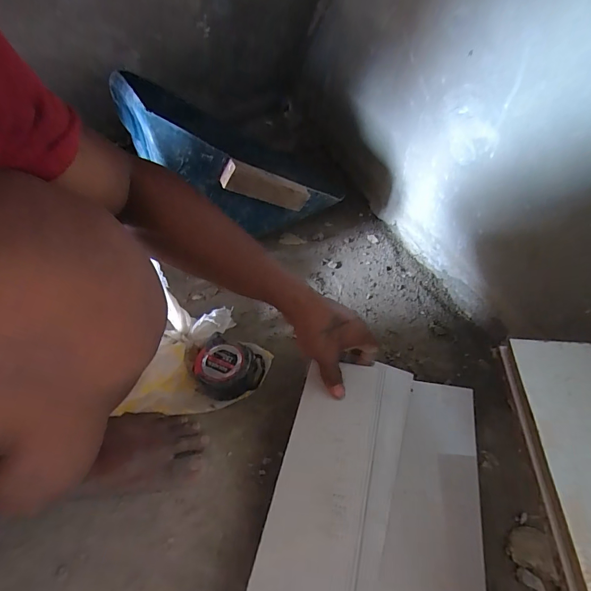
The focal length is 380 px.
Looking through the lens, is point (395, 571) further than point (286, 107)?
No

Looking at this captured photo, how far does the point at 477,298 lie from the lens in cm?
55.3

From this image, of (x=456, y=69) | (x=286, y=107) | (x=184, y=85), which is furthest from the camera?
(x=286, y=107)

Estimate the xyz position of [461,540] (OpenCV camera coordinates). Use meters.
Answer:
(0.206, 0.305, 0.472)

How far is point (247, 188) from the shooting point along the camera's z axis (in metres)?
0.554

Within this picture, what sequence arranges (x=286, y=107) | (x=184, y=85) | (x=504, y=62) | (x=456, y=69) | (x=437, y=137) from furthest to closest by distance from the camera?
1. (x=286, y=107)
2. (x=184, y=85)
3. (x=437, y=137)
4. (x=456, y=69)
5. (x=504, y=62)

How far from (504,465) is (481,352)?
0.151 m

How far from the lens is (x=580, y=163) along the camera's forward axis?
1.149ft

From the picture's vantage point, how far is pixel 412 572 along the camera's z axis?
18.31 inches

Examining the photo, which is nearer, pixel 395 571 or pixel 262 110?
pixel 395 571

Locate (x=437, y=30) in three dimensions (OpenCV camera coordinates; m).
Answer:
(0.169, -0.317, 0.453)

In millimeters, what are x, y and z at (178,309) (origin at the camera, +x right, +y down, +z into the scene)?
(-174, 21, 567)

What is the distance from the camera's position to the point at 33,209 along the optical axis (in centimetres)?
14.5

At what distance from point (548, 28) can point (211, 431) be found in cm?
54.2

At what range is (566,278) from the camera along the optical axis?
1.328 feet

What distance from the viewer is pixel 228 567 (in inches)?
15.11

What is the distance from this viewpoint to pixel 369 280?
0.648 metres

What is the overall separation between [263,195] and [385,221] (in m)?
0.266

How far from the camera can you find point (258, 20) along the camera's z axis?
2.365 ft

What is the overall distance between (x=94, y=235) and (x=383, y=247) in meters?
0.592

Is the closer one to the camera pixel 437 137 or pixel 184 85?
pixel 437 137

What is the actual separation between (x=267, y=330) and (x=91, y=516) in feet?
1.018

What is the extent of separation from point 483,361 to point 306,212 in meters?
0.383
